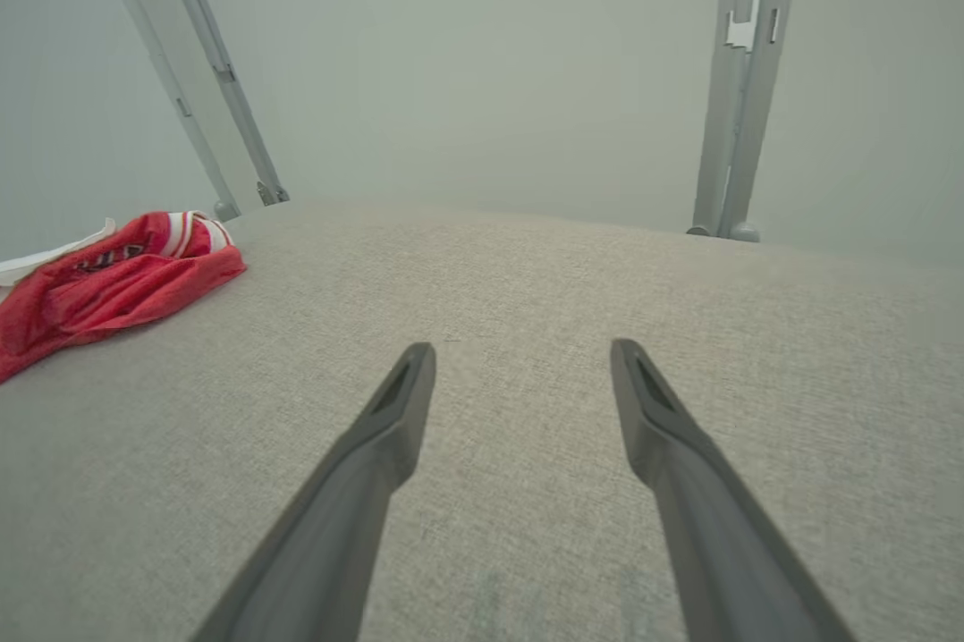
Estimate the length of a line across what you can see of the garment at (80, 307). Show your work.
Actual span: about 6.6 cm
Opposite edges: (57, 257), (96, 340)
Span in pixels = sqrt((96 - 57)^2 + (340 - 257)^2) = 92 px
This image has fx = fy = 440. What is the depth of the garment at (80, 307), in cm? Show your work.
Depth = focal length * actual span / span in pixels = 440 * 6.6 / 92 = 31.6 cm
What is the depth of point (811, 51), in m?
0.482
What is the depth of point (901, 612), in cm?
13.2
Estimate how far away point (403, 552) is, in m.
0.171
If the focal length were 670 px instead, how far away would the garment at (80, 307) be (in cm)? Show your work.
Depth = focal length * actual span / span in pixels = 670 * 6.6 / 92 = 48.1 cm
